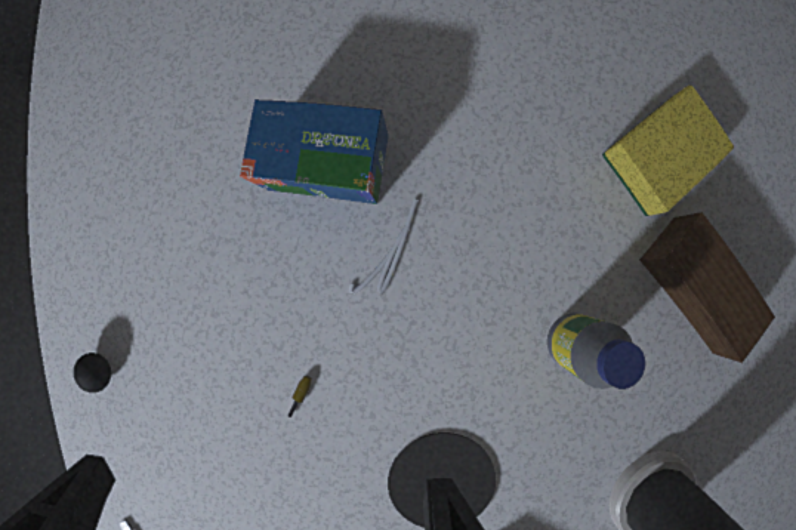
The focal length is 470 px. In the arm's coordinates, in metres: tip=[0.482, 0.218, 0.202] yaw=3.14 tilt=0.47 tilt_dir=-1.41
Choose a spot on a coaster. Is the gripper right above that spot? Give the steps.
Coaster: pixel (440, 462)
Spot straight below the gripper: (378, 325)
Offset right in the picture ≈ 0.054 m
Offset up in the picture ≈ -0.118 m
Picture right, in the arm's axes = (cos(yaw), sin(yaw)) = (cos(3.14), sin(3.14)) = (-1.000, 0.002)
Picture up, in the arm's axes = (-sin(yaw), cos(yaw)) = (-0.002, -1.000)
Move = offset right × picture right + offset up × picture up = 0.054 × (-1.000, 0.002) + (-0.118) × (-0.002, -1.000) = (-0.054, 0.118) m
Target = tip + move = (0.482, 0.218) + (-0.054, 0.118) = (0.428, 0.336) m
Length of the move = √((-0.054)² + 0.118²) = 0.130 m
Lined up (within 0.02 m)? 0.130 ≥ 0.02, so no
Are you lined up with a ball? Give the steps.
Ball: pixel (92, 372)
Spot straight below the gripper: (378, 325)
Offset right in the picture ≈ -0.264 m
Offset up in the picture ≈ -0.046 m
Picture right, in the arm's axes = (cos(yaw), sin(yaw)) = (cos(3.14), sin(3.14)) = (-1.000, 0.002)
Picture up, in the arm's axes = (-sin(yaw), cos(yaw)) = (-0.002, -1.000)
Move = offset right × picture right + offset up × picture up = -0.264 × (-1.000, 0.002) + (-0.046) × (-0.002, -1.000) = (0.264, 0.045) m
Target = tip + move = (0.482, 0.218) + (0.264, 0.045) = (0.746, 0.263) m
Length of the move = √(0.264² + 0.045²) = 0.268 m
Lined up (within 0.02 m)? 0.268 ≥ 0.02, so no
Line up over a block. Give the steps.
Block: pixel (709, 286)
Spot straight below the gripper: (378, 325)
Offset right in the picture ≈ 0.270 m
Offset up in the picture ≈ 0.039 m
Picture right, in the arm's axes = (cos(yaw), sin(yaw)) = (cos(3.14), sin(3.14)) = (-1.000, 0.002)
Picture up, in the arm's axes = (-sin(yaw), cos(yaw)) = (-0.002, -1.000)
Move = offset right × picture right + offset up × picture up = 0.270 × (-1.000, 0.002) + 0.039 × (-0.002, -1.000) = (-0.270, -0.038) m
Target = tip + move = (0.482, 0.218) + (-0.270, -0.038) = (0.212, 0.180) m
Length of the move = √((-0.270)² + (-0.038)²) = 0.273 m
Already lined up (within 0.02 m)? 0.273 ≥ 0.02, so no
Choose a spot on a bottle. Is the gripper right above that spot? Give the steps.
Bottle: pixel (595, 351)
Spot straight below the gripper: (378, 325)
Offset right in the picture ≈ 0.150 m
Offset up in the picture ≈ -0.005 m
Picture right, in the arm's axes = (cos(yaw), sin(yaw)) = (cos(3.14), sin(3.14)) = (-1.000, 0.002)
Picture up, in the arm's axes = (-sin(yaw), cos(yaw)) = (-0.002, -1.000)
Move = offset right × picture right + offset up × picture up = 0.150 × (-1.000, 0.002) + (-0.005) × (-0.002, -1.000) = (-0.150, 0.005) m
Target = tip + move = (0.482, 0.218) + (-0.150, 0.005) = (0.332, 0.223) m
Length of the move = √((-0.150)² + 0.005²) = 0.150 m
Lined up (within 0.02 m)? 0.150 ≥ 0.02, so no
